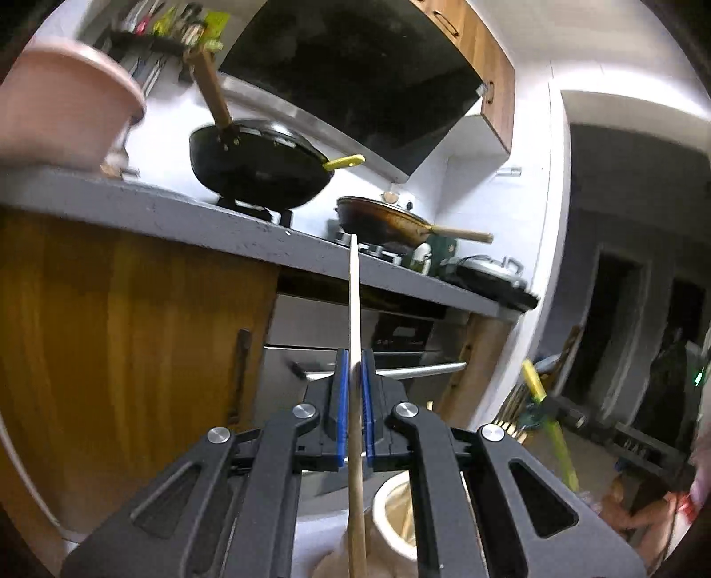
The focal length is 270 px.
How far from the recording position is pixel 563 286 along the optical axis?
2.686 m

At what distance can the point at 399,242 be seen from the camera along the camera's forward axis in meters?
0.788

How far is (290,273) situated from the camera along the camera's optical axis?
395 mm

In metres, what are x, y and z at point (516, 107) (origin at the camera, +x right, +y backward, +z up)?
(0.890, -1.034, 0.998)

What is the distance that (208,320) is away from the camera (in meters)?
0.302

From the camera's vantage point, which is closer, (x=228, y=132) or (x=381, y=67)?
(x=228, y=132)

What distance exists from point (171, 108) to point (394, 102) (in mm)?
776

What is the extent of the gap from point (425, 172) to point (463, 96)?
1.583ft

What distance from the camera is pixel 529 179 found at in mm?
1003

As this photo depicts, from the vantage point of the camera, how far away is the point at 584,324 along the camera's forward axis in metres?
2.433

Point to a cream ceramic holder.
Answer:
[393, 516]

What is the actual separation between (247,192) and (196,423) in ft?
1.413

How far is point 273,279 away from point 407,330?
0.316 meters

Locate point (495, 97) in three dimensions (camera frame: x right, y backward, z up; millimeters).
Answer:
(660, -893, 892)

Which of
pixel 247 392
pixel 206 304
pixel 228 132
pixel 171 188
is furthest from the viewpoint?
pixel 171 188

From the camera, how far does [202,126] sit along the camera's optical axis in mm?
396

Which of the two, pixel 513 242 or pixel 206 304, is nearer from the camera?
pixel 206 304

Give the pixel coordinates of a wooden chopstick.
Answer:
(354,302)

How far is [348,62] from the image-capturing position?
0.670 m
